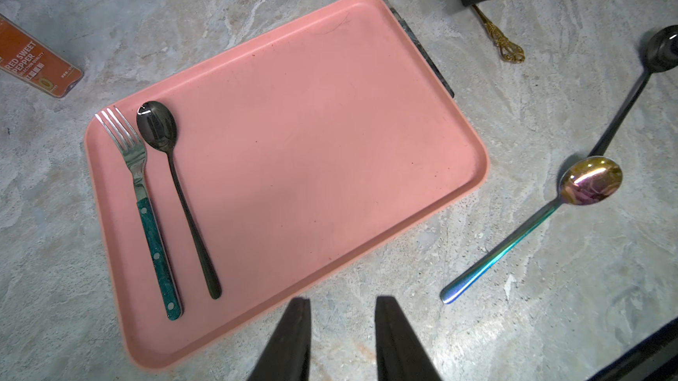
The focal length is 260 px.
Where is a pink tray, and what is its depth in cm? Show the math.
Pixel: (329, 145)
Opposite edges: (106, 253), (433, 72)
Span in the image = √((433 - 106)² + (253 - 72)²) = 374 px
Actual span ≈ 38.5 cm
Distance = focal length · actual span / span in the image = 260 · 38.5 / 374 = 26.8 cm
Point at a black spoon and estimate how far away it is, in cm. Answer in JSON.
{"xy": [157, 127], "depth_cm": 28.6}
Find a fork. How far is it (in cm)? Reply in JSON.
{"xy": [129, 142], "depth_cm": 29.5}
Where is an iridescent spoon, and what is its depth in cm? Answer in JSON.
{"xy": [593, 178], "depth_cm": 25.5}
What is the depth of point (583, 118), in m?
0.298
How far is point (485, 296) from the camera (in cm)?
24.6
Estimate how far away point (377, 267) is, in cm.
25.5
